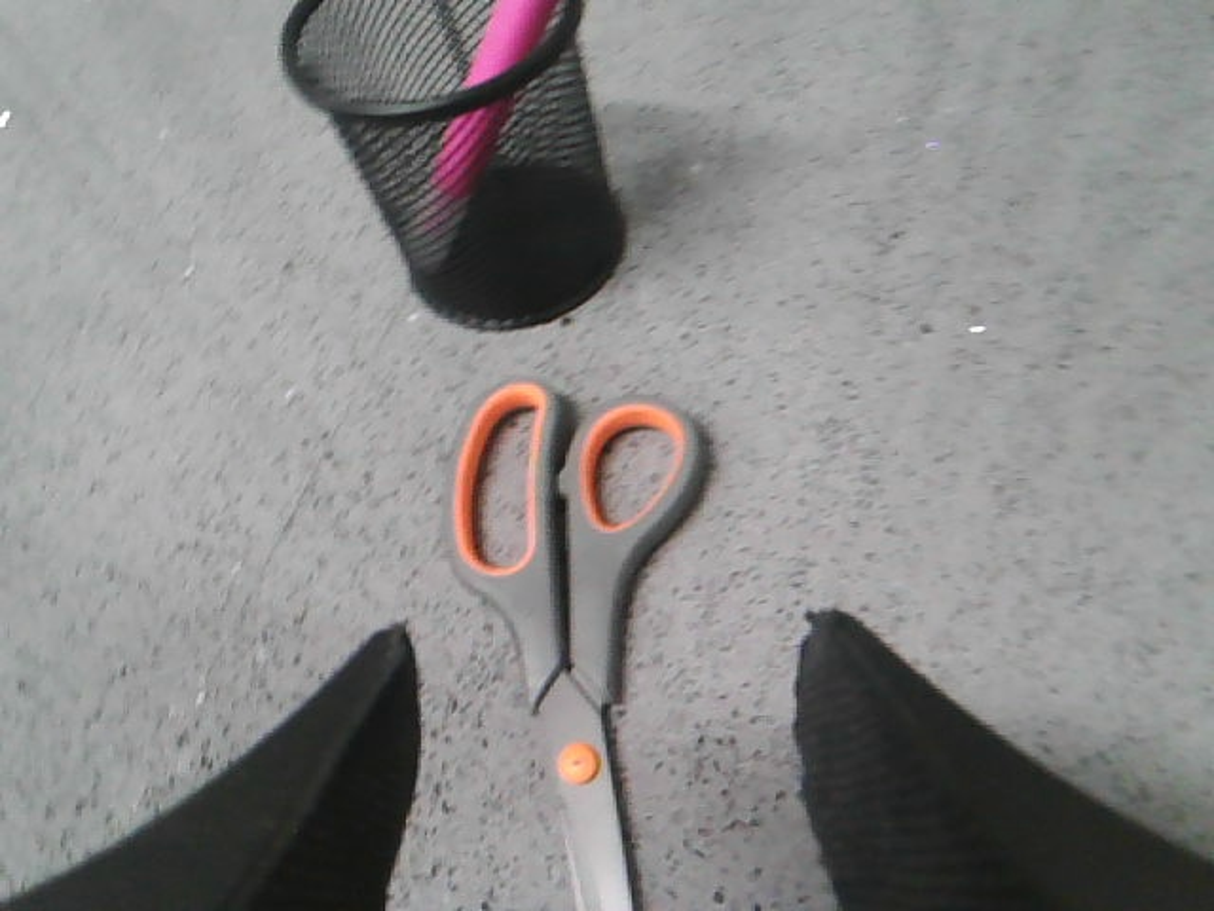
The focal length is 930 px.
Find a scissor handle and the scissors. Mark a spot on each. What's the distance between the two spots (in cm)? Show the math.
Scissor handle: pixel (609, 551), depth ~ 25.8 cm
Scissors: pixel (562, 598), depth ~ 25.6 cm
Offset in the image plane ~ 1.8 cm
Depth offset = 25.8 - 25.6 = 0.2 cm
Total distance = sqrt(offset in the image plane**2 + depth offset**2) = sqrt(1.8**2 + 0.2**2) = 1.8 cm
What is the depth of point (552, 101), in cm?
26.6
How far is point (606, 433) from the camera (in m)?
0.282
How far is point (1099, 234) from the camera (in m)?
0.301
